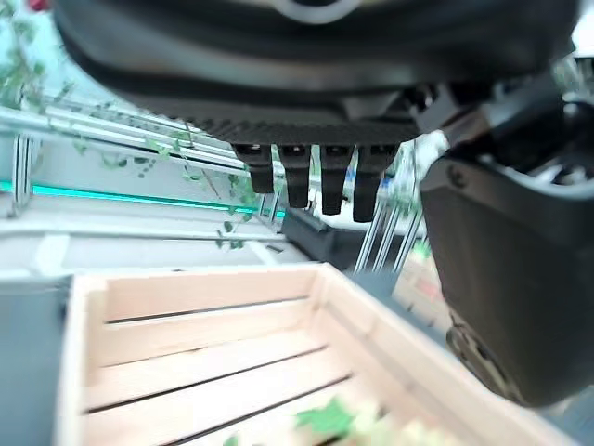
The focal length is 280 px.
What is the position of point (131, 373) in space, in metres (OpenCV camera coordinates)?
(-0.222, 0.176, 0.353)

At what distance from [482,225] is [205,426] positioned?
0.364 meters

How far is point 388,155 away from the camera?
0.103m

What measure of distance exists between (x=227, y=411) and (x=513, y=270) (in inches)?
14.53

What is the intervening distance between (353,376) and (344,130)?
44.0 cm

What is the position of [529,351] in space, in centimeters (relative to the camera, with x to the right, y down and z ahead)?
(5.4, 3.0, 7.0)

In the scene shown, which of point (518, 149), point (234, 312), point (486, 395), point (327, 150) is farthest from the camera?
point (234, 312)

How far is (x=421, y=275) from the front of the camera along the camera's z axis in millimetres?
710

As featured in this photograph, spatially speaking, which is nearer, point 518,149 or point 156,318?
point 518,149

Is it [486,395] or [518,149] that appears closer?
[518,149]

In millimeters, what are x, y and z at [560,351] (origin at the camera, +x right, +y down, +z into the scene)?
(59, 28, 66)

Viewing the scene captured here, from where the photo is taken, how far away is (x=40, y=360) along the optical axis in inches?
13.47

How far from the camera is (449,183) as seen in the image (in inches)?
2.62

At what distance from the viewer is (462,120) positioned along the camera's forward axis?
0.196 ft

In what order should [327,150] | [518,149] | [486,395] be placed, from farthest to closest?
[486,395]
[327,150]
[518,149]

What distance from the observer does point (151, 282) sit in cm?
35.8

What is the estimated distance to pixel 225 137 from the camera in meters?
0.074

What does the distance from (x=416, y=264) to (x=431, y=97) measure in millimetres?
720

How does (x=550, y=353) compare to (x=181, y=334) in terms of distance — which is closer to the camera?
(x=550, y=353)

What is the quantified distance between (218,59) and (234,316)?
425 millimetres

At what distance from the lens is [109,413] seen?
0.303 metres

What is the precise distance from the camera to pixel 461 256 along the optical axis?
0.241ft

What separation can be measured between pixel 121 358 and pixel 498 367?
1.386 feet
